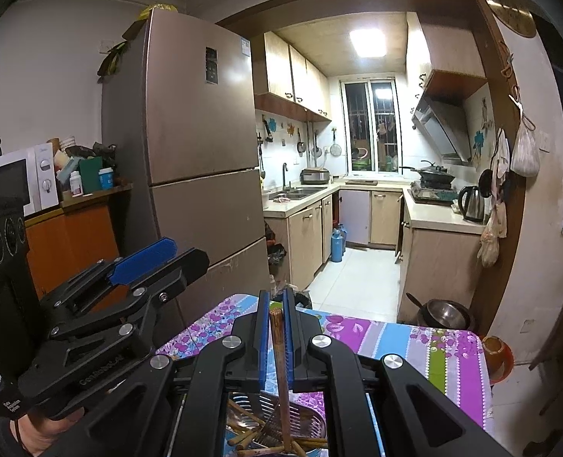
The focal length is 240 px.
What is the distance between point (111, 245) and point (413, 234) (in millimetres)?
1512

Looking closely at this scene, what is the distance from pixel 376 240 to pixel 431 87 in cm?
196.9

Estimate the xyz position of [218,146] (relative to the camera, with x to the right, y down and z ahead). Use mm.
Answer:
(-247, -325, 868)

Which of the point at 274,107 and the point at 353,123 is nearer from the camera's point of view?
the point at 274,107

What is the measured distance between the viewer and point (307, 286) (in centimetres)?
205.4

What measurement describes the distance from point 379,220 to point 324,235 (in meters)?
0.845

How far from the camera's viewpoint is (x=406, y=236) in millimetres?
1626

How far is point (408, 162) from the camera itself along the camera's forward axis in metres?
2.733

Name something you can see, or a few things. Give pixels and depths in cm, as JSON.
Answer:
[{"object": "metal utensil basket", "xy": [306, 413], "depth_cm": 22.6}, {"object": "steel bowl", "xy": [445, 313], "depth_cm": 109.5}]

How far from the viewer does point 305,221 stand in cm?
185.5

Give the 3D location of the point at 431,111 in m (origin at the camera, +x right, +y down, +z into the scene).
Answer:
(1.199, -0.939, 1.414)

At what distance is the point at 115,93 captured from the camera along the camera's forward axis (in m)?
0.723

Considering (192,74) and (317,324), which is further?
(192,74)

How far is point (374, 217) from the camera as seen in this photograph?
8.781ft

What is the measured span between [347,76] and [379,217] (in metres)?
2.025

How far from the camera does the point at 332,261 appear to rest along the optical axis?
2624mm

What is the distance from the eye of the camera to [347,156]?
309.1 centimetres

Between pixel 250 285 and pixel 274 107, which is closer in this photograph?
pixel 250 285
